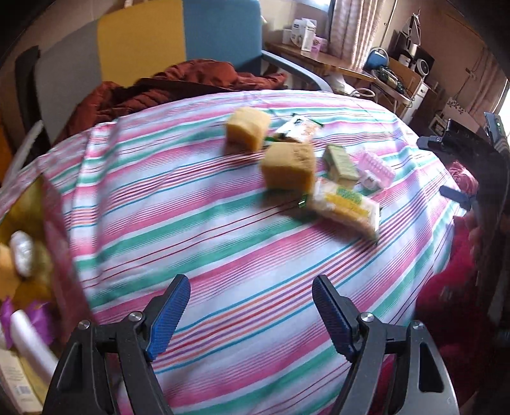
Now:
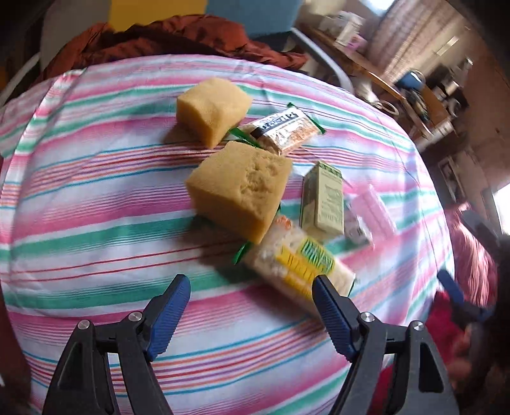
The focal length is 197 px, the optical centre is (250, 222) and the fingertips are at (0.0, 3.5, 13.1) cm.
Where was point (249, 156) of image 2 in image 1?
[288, 147]
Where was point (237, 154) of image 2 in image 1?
[282, 148]
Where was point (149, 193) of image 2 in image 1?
[229, 184]
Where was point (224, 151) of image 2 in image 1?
[274, 148]
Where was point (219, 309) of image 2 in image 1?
[300, 241]
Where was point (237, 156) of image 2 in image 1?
[283, 149]
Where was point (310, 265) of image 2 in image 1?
[347, 199]
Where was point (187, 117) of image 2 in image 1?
[236, 135]
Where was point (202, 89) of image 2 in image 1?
[239, 115]
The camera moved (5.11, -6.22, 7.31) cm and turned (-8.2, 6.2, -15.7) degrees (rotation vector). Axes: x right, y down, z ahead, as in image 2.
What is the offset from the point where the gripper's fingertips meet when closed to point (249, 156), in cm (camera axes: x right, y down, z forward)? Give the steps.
Match in image 1: (288, 147)
Lens distortion: too large to triangulate
Depth ≈ 14.5 cm
Right of the camera ≈ -0.1 cm
Down from the camera ≈ -5.1 cm
Offset = (right, down, depth) − fingertips = (-0.1, -5.1, 14.5) − (0.0, 3.5, 13.1) = (-0.1, -8.6, 1.4) cm
Would the fingertips close on that exact spot? no
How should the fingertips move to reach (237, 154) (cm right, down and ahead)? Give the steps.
Match in image 1: (282, 148)
Lens distortion: too large to triangulate
Depth ≈ 14.4 cm
Right of the camera ≈ -1.0 cm
Down from the camera ≈ -5.2 cm
Offset = (right, down, depth) − fingertips = (-1.0, -5.2, 14.4) − (0.0, 3.5, 13.1) = (-1.0, -8.7, 1.3) cm
Would the fingertips close on that exact spot? no
